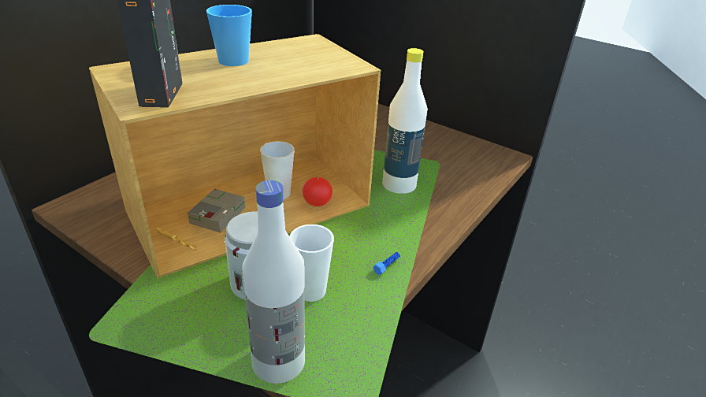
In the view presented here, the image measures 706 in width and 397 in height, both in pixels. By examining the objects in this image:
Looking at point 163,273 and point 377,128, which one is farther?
point 377,128

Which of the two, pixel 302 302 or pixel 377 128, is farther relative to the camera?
pixel 377 128

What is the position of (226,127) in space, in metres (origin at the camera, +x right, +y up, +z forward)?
(-0.256, 0.145, 1.033)

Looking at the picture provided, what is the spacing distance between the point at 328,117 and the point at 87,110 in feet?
1.62

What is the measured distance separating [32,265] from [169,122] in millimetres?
1353

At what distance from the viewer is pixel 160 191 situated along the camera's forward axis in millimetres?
1025

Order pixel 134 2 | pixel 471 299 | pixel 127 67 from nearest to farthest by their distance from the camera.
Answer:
pixel 134 2 < pixel 127 67 < pixel 471 299

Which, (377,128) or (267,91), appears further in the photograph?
(377,128)

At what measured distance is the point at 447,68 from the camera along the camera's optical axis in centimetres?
130.1

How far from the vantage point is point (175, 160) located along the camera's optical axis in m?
1.01

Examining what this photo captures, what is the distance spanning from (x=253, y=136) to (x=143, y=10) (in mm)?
444

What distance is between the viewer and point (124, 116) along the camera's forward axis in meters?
0.70

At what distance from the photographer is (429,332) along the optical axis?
175.7 centimetres

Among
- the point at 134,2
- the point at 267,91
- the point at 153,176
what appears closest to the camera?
the point at 134,2

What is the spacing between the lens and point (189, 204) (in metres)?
1.03

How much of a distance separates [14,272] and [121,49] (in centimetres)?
128.3

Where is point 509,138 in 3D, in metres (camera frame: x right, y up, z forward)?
(0.395, 0.152, 1.286)

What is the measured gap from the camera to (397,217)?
40.73 inches

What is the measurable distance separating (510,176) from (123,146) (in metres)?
0.83

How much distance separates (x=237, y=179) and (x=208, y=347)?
445 millimetres

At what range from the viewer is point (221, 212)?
965 millimetres

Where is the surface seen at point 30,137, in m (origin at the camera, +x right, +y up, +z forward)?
(-0.613, 0.116, 0.969)

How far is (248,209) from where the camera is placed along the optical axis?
40.27 inches
